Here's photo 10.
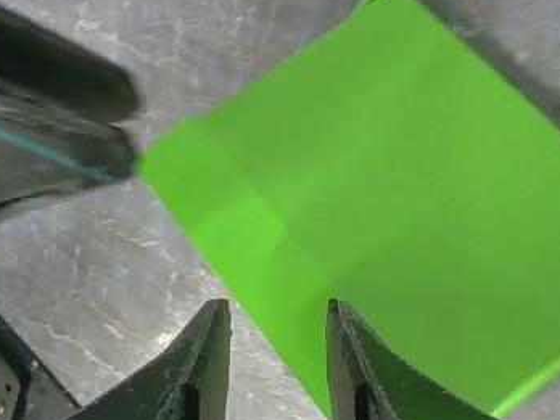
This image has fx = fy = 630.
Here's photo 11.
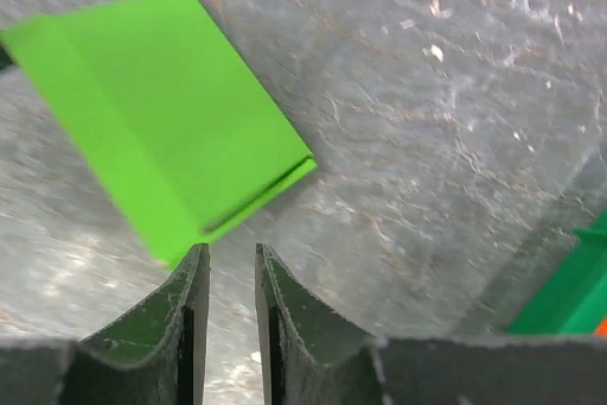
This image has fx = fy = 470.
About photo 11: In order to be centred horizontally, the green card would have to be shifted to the right.
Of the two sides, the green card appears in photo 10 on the right.
